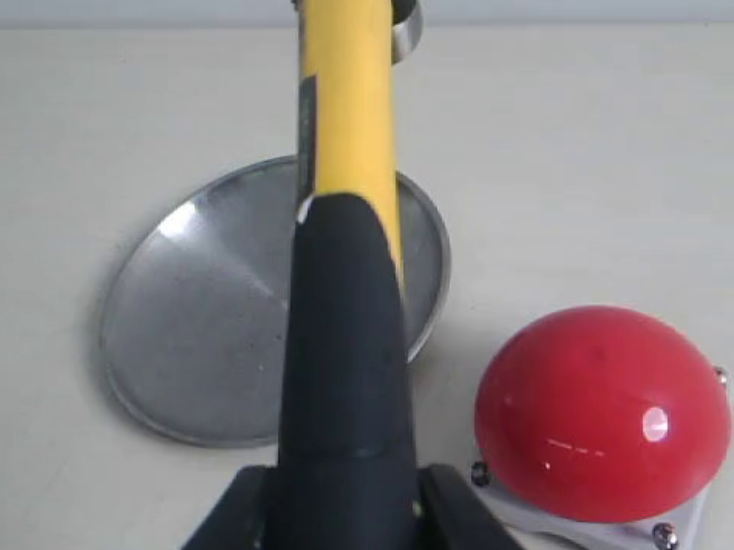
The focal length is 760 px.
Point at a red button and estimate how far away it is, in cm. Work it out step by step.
Location: (601, 414)
Endpoints: (570, 518), (639, 313)
Apparent size = √((639 − 570)² + (518 − 313)²) = 216 px
True size ≈ 8.0 cm
Depth = focal length × true size / apparent size = 760 × 8.0 / 216 = 28.1 cm
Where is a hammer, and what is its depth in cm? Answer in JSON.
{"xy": [345, 275], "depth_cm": 10.8}
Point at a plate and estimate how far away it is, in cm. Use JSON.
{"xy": [210, 322], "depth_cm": 43.2}
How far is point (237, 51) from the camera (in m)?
0.61
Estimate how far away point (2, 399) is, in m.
0.45
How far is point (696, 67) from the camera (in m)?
0.46
